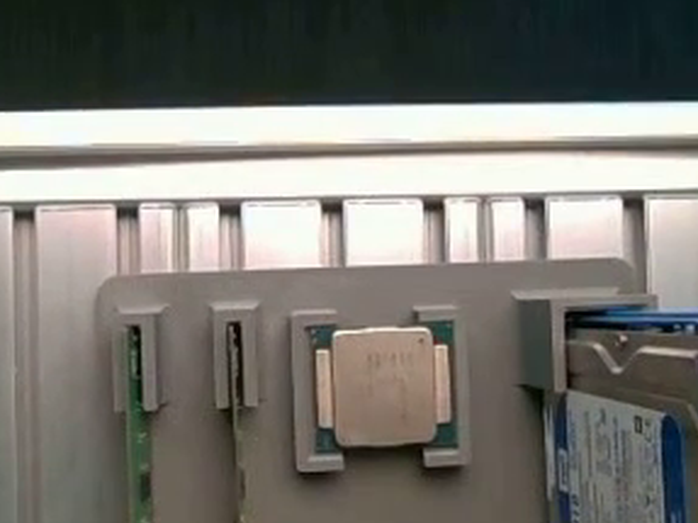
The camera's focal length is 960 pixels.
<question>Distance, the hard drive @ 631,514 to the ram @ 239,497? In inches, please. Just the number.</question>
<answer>5.3</answer>
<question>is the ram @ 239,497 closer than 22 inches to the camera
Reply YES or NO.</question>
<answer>YES</answer>
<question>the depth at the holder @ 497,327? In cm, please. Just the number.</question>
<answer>37.3</answer>
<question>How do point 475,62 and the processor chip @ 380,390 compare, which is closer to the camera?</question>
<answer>processor chip @ 380,390</answer>
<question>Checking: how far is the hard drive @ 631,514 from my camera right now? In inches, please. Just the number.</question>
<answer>11.4</answer>
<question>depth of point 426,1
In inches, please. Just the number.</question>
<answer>49.5</answer>
